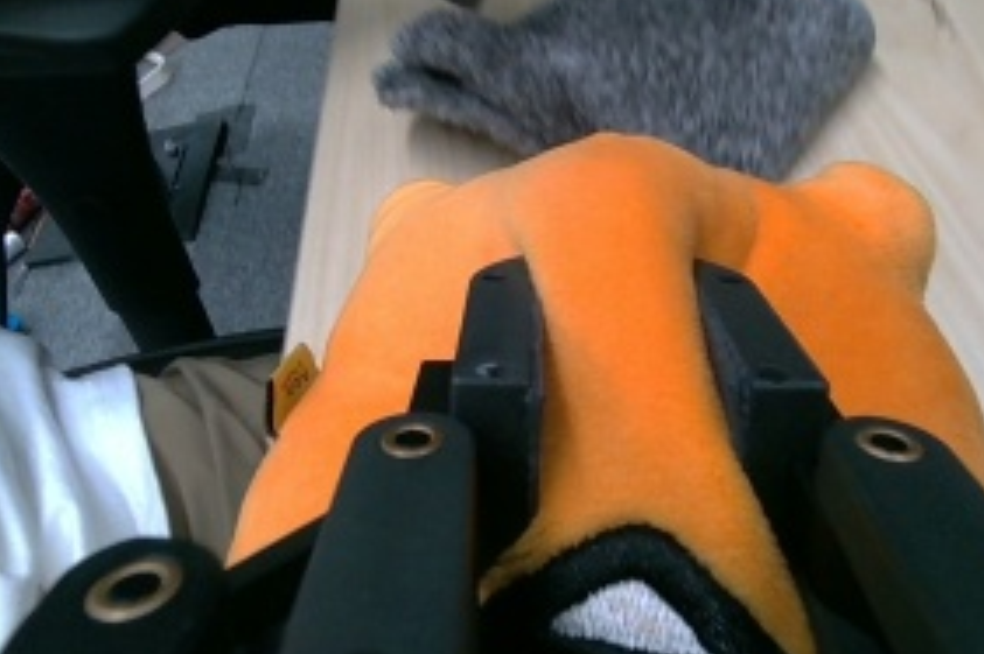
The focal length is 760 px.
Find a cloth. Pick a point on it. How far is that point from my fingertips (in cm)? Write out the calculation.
Where the fingertips would meet: pixel (588, 306), depth ≈ 11.2 cm
Cloth: pixel (702, 54), depth ≈ 28.0 cm
Ahead = object depth - fingertip depth = 28.0 - 11.2 = 16.8 cm
Right of the fingertips ≈ 5.5 cm
Down from the fingertips ≈ -8.3 cm
Straight-line distance = sqrt(ahead^2 + right^2 + down^2) = sqrt(16.8^2 + 5.5^2 + (-8.3)^2) = 19.5 cm
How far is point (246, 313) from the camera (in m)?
1.149
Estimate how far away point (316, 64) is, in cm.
153.1
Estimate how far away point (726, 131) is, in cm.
26.4
